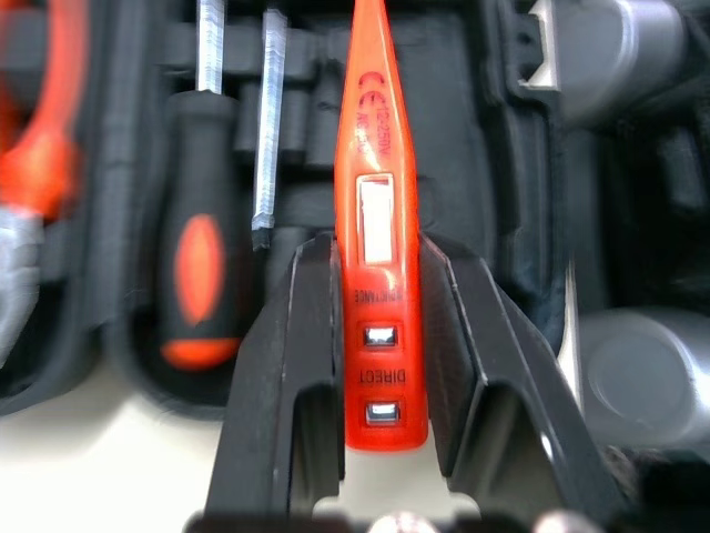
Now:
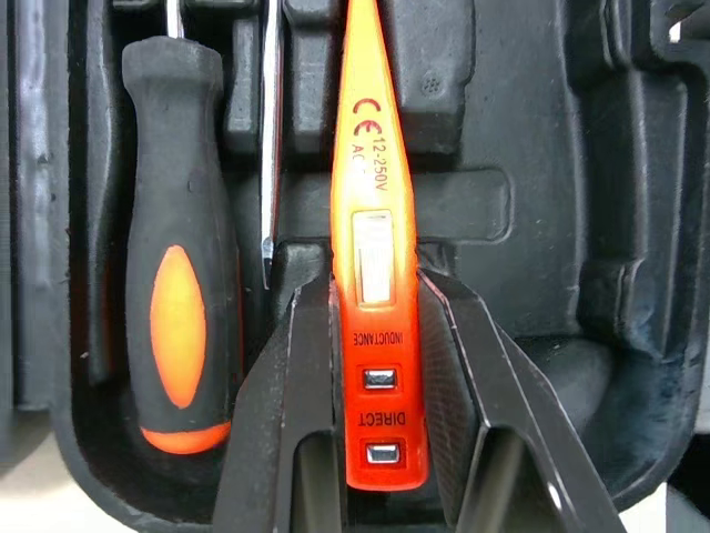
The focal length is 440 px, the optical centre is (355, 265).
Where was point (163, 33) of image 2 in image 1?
[196, 89]
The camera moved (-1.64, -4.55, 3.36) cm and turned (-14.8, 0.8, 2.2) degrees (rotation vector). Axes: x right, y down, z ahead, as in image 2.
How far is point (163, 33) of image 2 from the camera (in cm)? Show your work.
In image 1: (196, 89)
Lens distortion: small
Without the rotation = (196, 89) rotated by (14.8, -0.8, -2.2) degrees = (154, -55)
Disparity in y = -55 - 33 = -88 px
Pixels from centre = -55 - 265 = -320 px
Depth = (focal length * move down - pixels from centre * move ahead) / disparity = (440 * (-4.55) - (-320) * 3.36) / (-88) = (-2002 - (-1075.2)) / (-88) = -926.8 / (-88) = 10.5 cm
